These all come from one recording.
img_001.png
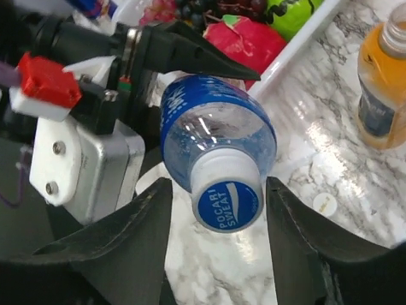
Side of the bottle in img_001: right.
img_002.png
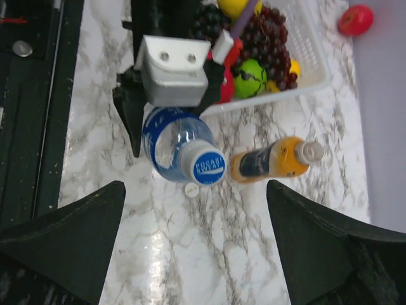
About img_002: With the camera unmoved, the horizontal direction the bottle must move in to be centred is left.
